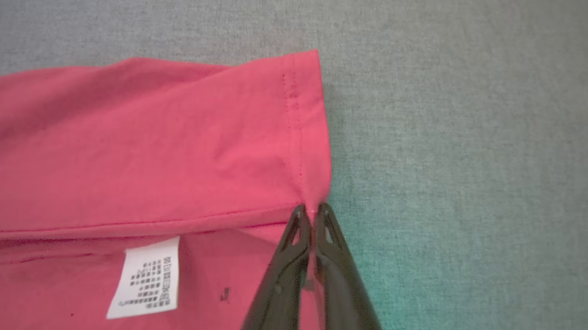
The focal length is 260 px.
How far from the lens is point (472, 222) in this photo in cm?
12.7

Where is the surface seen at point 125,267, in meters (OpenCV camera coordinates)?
(-0.079, 0.048, 0.118)

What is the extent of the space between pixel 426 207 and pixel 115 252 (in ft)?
0.528

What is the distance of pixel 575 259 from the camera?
118 millimetres

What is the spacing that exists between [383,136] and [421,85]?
1.61 inches

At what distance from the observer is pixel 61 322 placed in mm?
120

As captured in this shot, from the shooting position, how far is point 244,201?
0.122m

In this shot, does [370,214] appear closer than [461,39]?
Yes

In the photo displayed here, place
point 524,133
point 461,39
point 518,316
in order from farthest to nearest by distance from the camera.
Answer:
point 461,39
point 524,133
point 518,316

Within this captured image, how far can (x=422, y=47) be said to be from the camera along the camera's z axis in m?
0.159

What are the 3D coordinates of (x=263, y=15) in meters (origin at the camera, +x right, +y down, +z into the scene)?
(-0.019, -0.096, 0.174)

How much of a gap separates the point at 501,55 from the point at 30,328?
0.302 m

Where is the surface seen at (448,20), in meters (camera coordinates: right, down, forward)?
(0.099, -0.093, 0.165)

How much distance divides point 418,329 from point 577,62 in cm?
19.4

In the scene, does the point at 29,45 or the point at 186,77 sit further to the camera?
the point at 29,45

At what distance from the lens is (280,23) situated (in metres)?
0.171

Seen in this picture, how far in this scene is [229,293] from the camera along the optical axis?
4.73 inches

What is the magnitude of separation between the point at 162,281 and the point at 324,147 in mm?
94

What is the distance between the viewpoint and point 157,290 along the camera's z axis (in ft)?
0.350

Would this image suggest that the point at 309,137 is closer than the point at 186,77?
Yes

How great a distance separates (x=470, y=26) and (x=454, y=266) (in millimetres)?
150

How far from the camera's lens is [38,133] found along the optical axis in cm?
14.6

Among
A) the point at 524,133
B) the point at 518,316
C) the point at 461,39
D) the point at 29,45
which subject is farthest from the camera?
the point at 29,45
